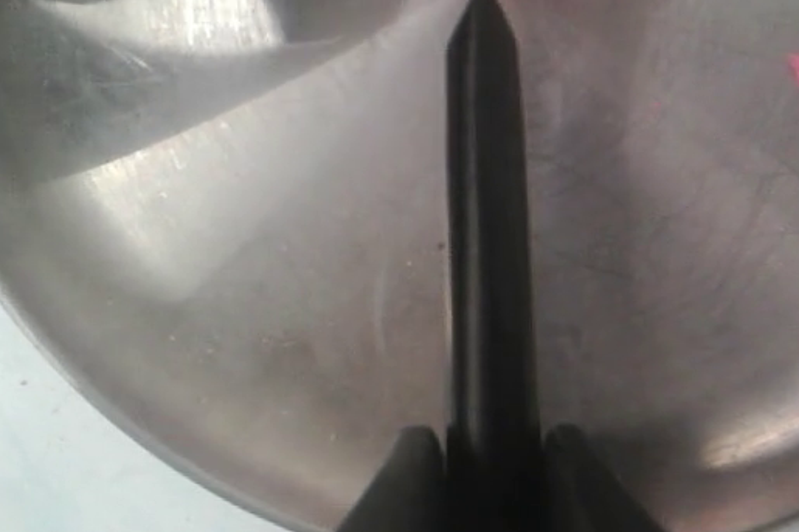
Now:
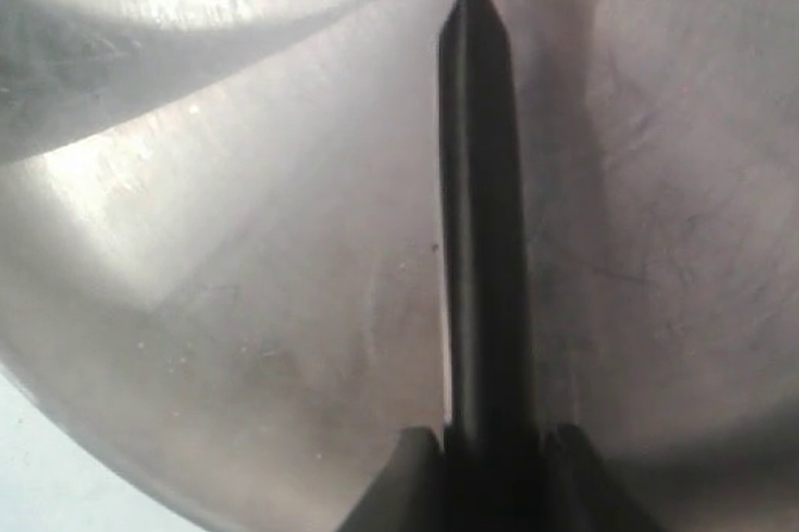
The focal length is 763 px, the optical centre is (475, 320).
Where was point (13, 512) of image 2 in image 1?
[44, 496]
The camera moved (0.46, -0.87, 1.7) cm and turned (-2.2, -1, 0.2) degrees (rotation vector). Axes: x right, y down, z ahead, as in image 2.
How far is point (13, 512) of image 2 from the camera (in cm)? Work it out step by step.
Same point in image 1: (44, 496)
Lens distortion: small
With the camera's turn undone = (44, 496) rotated by (2.2, 1, -0.2) degrees = (65, 465)
Shift in x = 65 - 13 = 52 px
Pixels from centre = 65 - 475 = -410 px
Depth = (focal length × move right - pixels from centre × move ahead) / shift = (763 × 0.46 - (-410) × 1.7) / 52 = (350.98 - (-697)) / 52 = 1047.98 / 52 = 20.2 cm
